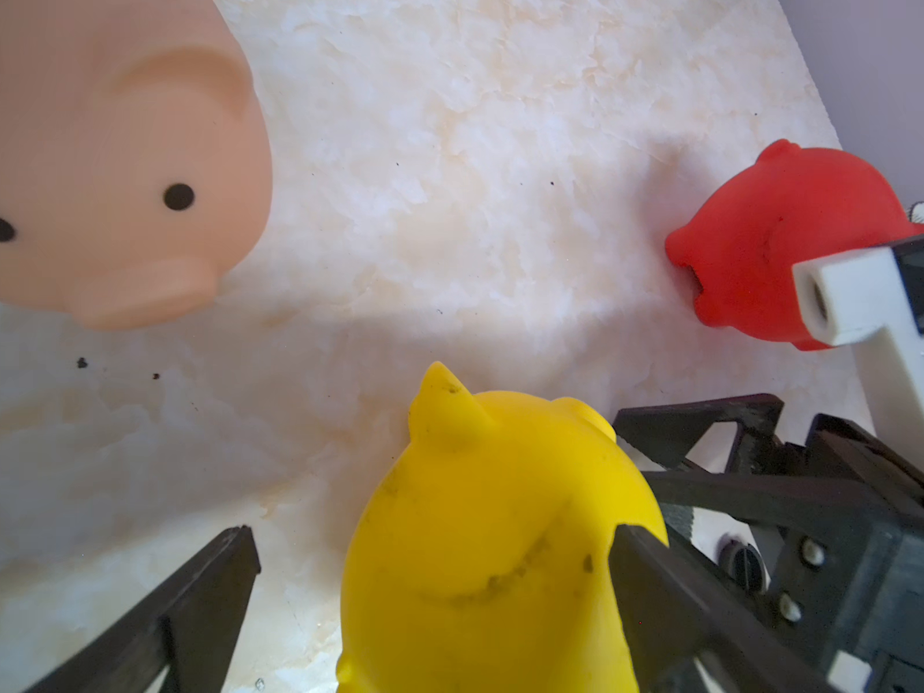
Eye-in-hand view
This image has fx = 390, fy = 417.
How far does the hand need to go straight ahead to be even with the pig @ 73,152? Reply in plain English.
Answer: 2.9 cm ahead.
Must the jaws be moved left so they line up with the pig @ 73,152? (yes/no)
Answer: Yes.
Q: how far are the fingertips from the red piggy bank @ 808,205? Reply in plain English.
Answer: About 27.6 cm straight-line.
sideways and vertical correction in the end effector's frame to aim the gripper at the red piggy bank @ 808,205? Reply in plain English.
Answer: Move 21.6 cm right and 4.9 cm up.
